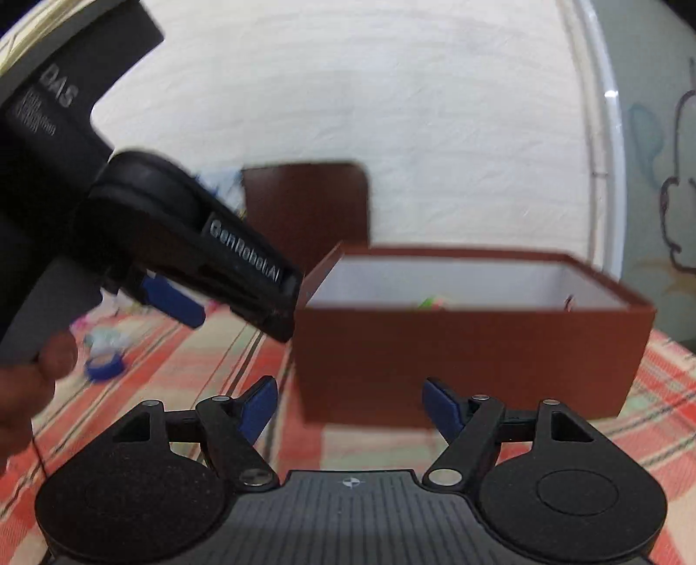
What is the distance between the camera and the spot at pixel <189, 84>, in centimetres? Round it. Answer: 44
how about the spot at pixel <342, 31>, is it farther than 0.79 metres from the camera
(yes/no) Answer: No
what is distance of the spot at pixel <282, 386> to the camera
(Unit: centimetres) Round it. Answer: 28
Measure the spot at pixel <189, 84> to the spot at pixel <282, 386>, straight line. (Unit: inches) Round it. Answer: 22
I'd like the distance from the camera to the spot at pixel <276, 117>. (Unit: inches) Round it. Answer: 18
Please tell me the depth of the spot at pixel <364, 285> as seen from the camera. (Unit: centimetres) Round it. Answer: 37
